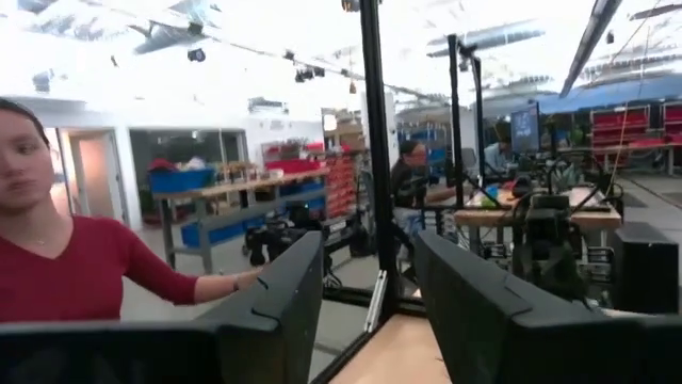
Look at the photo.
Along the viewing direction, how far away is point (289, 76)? 5141 mm
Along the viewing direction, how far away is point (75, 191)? 4058 mm
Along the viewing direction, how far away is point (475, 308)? 71 mm
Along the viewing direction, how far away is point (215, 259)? 3627 mm
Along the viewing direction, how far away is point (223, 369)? 37 mm
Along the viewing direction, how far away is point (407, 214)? 2328 mm
